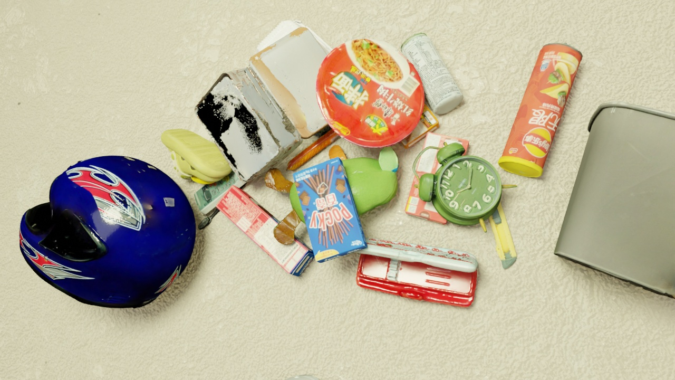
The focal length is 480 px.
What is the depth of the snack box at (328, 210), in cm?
79.4
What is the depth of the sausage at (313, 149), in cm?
93.2
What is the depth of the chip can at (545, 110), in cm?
80.3
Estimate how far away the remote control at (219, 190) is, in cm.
96.6
